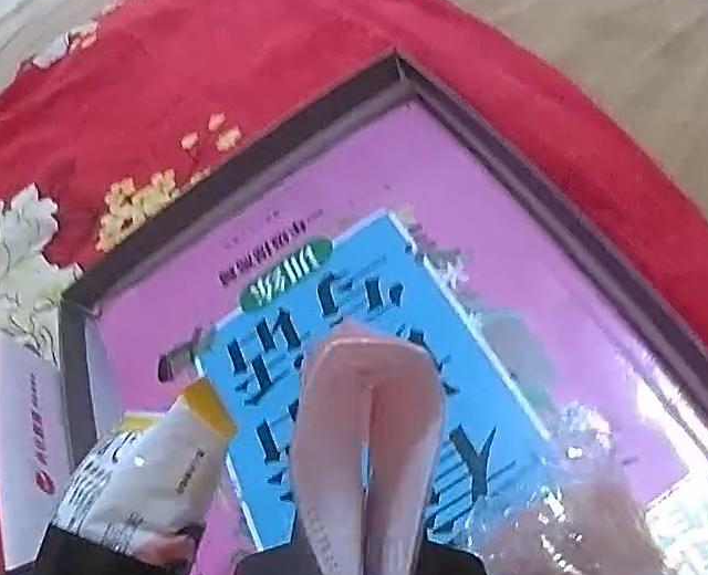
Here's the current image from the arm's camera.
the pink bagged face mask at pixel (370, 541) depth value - 8.7 cm
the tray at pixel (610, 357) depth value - 22.6 cm
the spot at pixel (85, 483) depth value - 16.2 cm
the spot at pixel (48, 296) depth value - 41.3 cm
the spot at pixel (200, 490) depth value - 16.1 cm
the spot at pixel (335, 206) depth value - 32.8 cm
